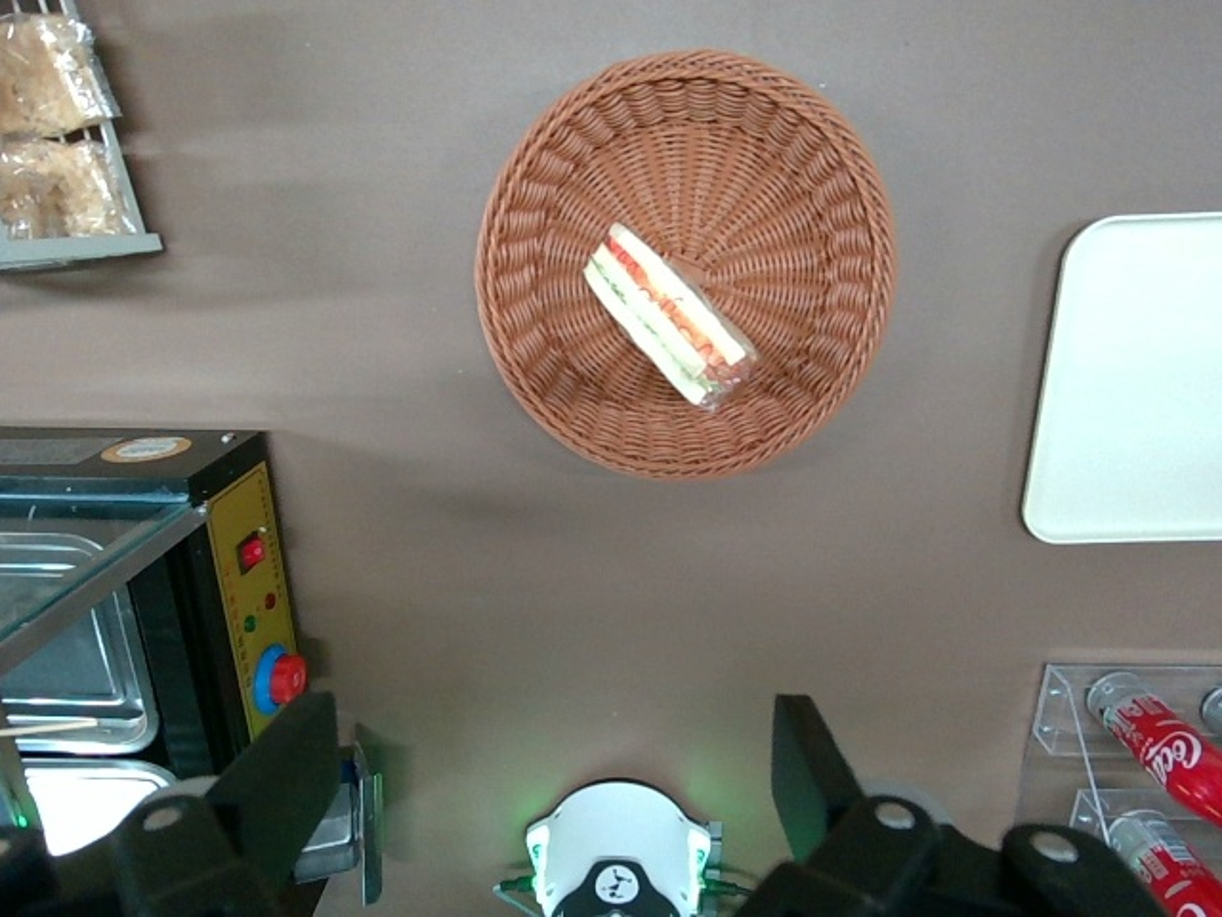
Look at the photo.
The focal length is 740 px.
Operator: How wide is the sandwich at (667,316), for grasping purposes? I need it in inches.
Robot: 2.1 in
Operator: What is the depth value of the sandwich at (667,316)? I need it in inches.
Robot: 19.0 in
